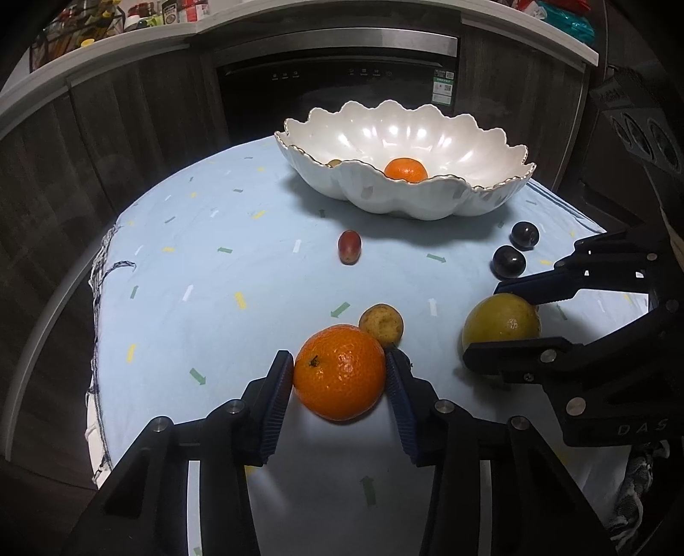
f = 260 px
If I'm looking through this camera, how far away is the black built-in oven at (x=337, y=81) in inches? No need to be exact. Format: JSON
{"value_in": 18}

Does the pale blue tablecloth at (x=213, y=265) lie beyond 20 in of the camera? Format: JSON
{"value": false}

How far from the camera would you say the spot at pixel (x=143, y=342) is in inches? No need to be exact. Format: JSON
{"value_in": 6}

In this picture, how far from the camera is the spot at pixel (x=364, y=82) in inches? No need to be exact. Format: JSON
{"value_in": 17}

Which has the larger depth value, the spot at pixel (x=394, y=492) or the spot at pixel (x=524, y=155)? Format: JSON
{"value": "spot at pixel (x=524, y=155)"}

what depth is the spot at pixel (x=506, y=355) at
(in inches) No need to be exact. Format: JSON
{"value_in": 4}

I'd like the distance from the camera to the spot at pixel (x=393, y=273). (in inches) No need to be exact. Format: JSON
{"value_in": 7}

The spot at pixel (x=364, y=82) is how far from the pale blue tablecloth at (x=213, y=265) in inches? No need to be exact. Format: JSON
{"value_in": 21}

